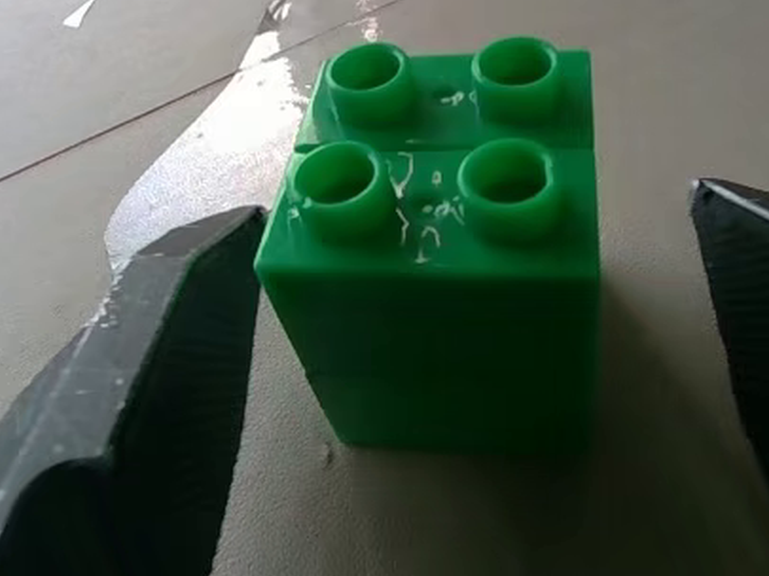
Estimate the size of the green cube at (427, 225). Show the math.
Physical span ~ 5.0 cm
Edge pixels: (427, 55), (427, 450)
Span in pixels = 450 - 55 = 395 px
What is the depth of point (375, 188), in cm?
7.6
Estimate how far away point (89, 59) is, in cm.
17.3
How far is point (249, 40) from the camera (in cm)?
16.8
